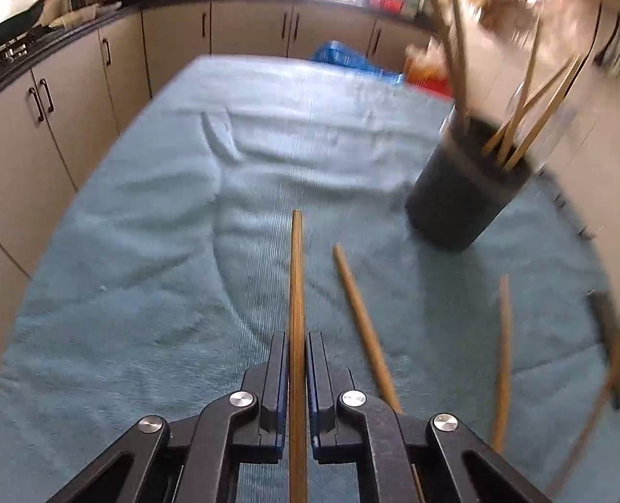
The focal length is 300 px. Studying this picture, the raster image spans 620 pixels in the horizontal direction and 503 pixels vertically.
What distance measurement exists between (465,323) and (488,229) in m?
0.13

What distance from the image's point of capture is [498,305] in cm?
21.6

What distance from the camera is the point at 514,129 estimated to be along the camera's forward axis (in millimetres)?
164

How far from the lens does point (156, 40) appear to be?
101.4cm

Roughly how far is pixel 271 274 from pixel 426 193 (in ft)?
0.45

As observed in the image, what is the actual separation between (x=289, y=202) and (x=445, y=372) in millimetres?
176

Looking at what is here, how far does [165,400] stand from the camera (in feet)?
0.44

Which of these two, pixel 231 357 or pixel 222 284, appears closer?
pixel 231 357

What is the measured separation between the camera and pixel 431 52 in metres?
0.91

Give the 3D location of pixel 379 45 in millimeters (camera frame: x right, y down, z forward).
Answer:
(328, -956, 1095)

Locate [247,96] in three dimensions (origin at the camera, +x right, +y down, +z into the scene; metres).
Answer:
(-0.080, -0.204, 0.341)

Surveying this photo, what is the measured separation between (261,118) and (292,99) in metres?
0.07

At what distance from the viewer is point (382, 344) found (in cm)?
18.0

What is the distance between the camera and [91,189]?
208mm

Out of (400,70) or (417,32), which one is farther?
(400,70)

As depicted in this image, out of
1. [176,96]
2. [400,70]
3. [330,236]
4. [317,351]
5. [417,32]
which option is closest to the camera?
[317,351]

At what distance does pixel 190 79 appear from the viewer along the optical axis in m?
0.36
